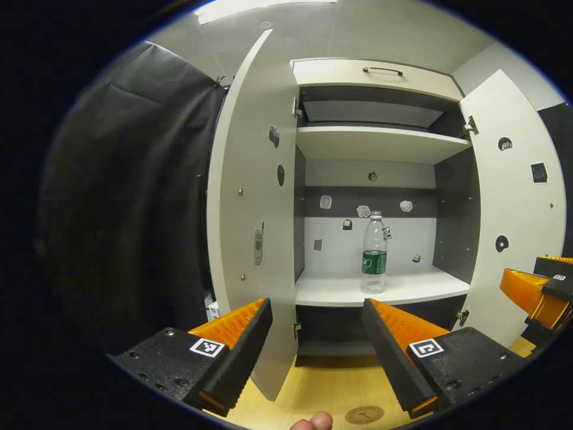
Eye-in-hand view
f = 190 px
How far does point (270, 344) lie from the point of view of this shot? Answer in a sentence. Answer: It's roughly 22.4 cm from the lens.
How far does point (427, 252) lie from the point of view of this shot? Answer in a sentence. Answer: It's roughly 54.6 cm from the lens.
How far does point (229, 307) lie from the point of view of this shot? Answer in a sentence. Answer: It's roughly 15.2 cm from the lens.
How far does point (210, 221) lie from the point of view of this shot? Answer in a sentence. Answer: It's roughly 15.4 cm from the lens.
How far does point (461, 266) lie from the point of view of this shot? Answer in a sentence. Answer: It's roughly 35.1 cm from the lens.
How far does point (337, 110) lie from the point of view of this shot? Answer in a sentence. Answer: It's roughly 53.2 cm from the lens.
